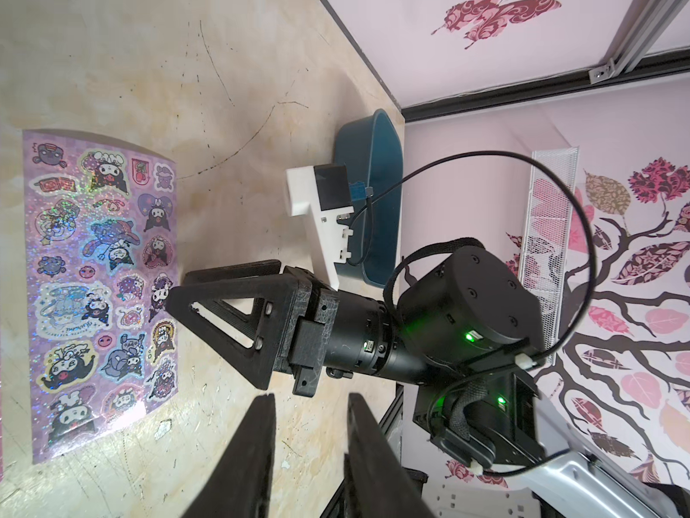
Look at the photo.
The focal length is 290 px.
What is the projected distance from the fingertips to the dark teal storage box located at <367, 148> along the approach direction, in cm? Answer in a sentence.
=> The forward distance from the fingertips along the gripper's axis to the dark teal storage box located at <367, 148> is 34 centimeters.
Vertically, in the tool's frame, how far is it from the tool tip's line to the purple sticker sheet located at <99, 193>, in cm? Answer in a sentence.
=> Seen from the wrist camera, the purple sticker sheet located at <99, 193> sits off the gripper axis vertically, at 4 centimeters up.
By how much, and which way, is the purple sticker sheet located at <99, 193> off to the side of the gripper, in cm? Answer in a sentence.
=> Laterally, the purple sticker sheet located at <99, 193> lies away from the gripper tips by 13 centimeters left.
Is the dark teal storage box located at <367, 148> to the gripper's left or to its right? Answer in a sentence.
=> To line up with the dark teal storage box located at <367, 148>, the gripper must shift right.
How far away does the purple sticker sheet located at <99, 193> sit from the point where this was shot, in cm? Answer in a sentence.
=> The range from the camera to the purple sticker sheet located at <99, 193> is 18 centimeters.
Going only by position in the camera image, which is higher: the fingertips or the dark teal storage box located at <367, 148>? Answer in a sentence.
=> In the camera image, the dark teal storage box located at <367, 148> appears higher than the fingertips.
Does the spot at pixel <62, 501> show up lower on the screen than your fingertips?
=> Yes.
